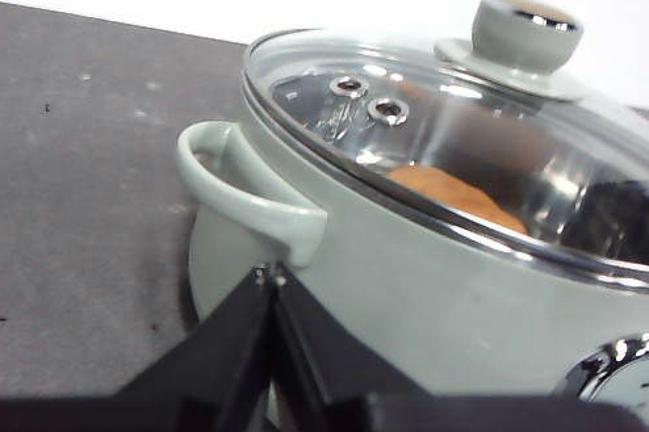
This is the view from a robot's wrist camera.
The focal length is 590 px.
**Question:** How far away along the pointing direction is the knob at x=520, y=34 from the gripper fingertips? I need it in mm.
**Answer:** Something like 137 millimeters.

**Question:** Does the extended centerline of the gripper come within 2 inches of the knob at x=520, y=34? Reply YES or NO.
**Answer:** NO

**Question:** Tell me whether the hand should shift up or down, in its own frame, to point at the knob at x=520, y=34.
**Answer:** Move the gripper up.

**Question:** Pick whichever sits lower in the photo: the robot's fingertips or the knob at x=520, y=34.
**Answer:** The robot's fingertips are lower in the photo.

